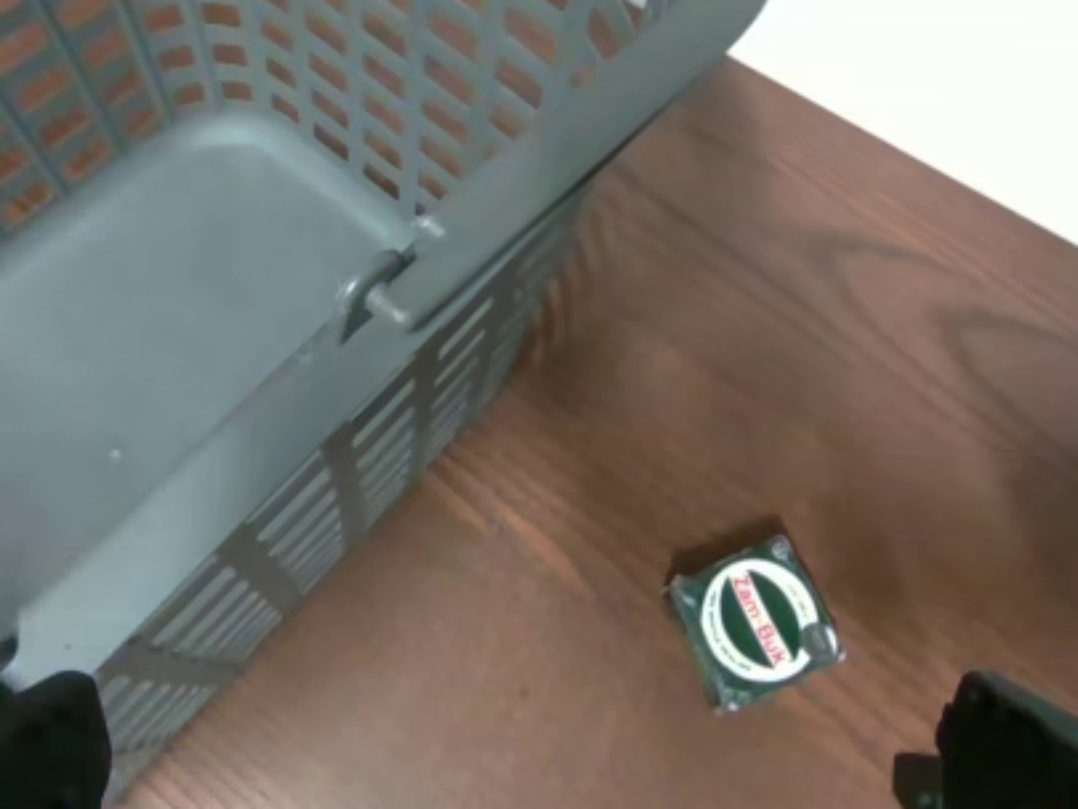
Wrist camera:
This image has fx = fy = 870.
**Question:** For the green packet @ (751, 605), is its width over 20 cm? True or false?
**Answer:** False

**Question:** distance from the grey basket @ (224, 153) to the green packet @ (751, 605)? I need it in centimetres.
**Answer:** Roughly 37.4 cm.

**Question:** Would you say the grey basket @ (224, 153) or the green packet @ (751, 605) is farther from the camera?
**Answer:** The grey basket lies farther out.

